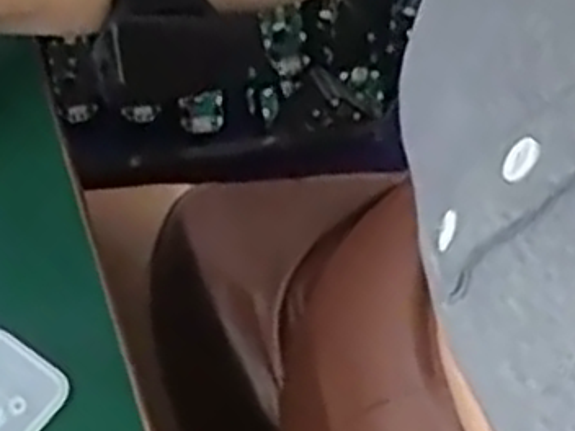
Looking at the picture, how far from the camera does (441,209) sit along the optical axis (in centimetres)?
29.0

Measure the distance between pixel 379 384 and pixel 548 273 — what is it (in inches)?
5.19

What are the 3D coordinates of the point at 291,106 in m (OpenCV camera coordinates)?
(0.002, -0.065, 0.648)

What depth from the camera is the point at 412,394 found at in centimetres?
36.8

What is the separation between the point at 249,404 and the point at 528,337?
270 mm

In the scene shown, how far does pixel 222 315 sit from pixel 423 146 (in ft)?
0.723

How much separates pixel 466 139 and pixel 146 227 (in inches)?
11.04

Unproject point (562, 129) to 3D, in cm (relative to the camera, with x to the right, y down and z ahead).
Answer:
(6.3, -2.0, 25.3)

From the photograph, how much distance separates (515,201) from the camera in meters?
0.261

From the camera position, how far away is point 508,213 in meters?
0.263

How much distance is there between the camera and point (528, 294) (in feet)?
0.858

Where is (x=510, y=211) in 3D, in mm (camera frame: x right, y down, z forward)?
(53, -1, 263)

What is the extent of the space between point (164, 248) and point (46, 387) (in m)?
0.187

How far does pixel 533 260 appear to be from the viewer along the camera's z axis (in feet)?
0.860

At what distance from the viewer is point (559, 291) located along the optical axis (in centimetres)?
25.5

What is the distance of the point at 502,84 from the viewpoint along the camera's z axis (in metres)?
0.280

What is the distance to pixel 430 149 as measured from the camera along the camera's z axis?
304 mm
